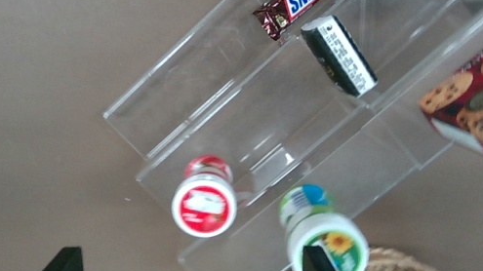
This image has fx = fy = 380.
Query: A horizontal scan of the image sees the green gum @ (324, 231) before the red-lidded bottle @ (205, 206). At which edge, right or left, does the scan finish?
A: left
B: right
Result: A
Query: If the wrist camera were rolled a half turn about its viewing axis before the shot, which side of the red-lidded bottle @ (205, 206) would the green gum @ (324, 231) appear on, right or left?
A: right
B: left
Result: B
